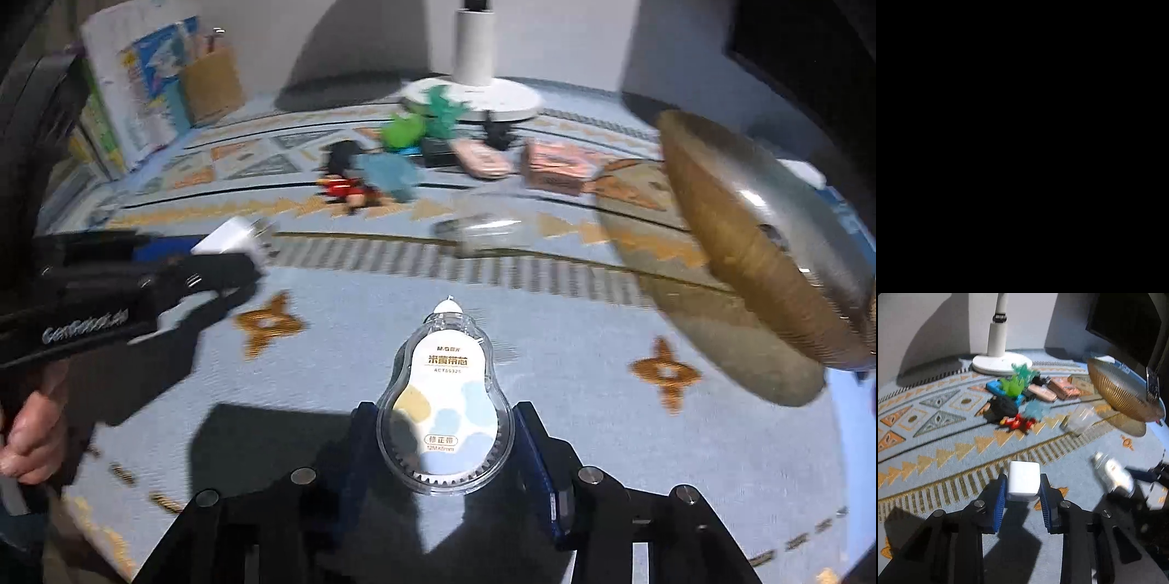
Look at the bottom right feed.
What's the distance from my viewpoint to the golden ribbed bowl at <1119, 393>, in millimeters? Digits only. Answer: 216
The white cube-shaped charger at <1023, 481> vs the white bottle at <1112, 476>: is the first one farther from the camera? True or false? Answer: false
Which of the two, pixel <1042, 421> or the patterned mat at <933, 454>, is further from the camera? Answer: pixel <1042, 421>
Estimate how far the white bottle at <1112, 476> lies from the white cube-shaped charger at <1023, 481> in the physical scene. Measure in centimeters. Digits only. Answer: 12.0
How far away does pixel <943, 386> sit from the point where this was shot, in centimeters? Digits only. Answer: 23.7
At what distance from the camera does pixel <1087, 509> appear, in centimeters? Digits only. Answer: 13.0
